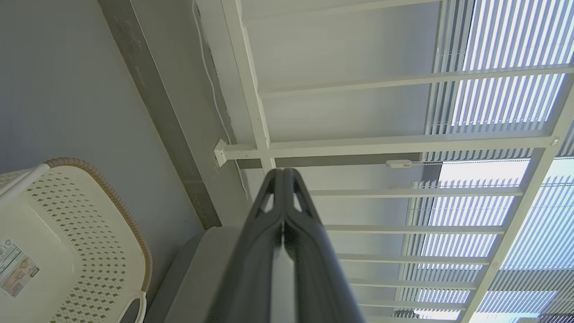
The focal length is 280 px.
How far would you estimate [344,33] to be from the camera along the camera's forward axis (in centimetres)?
87.6

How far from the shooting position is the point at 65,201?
406mm

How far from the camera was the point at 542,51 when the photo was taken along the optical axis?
0.721 meters

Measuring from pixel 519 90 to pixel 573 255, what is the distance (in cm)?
109.2

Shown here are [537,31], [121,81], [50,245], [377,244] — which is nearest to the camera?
[50,245]

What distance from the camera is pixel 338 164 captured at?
3.605 ft

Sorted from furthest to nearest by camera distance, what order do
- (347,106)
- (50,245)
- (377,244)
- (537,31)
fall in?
(377,244) > (347,106) > (537,31) > (50,245)

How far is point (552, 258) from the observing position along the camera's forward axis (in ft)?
4.354

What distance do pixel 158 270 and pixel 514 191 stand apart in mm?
1135

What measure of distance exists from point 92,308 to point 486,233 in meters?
1.259

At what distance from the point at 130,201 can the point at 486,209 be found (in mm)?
1186

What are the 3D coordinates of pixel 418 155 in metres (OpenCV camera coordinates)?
(0.463, -0.022, 0.987)

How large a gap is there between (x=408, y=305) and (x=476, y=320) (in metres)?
0.608

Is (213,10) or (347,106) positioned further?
(347,106)

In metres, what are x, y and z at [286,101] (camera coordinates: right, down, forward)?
(-0.001, -0.222, 1.031)

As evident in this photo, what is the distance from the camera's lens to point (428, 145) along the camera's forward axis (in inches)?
32.22

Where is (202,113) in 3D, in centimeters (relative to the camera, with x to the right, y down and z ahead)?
(-25.6, -14.8, 83.0)

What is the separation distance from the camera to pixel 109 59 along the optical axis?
568 millimetres

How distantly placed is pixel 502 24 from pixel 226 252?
906mm

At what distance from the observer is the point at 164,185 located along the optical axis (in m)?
0.741

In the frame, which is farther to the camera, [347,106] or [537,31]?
[347,106]

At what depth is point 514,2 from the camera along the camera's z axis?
0.673 m

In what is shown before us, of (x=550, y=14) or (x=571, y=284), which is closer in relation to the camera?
(x=550, y=14)
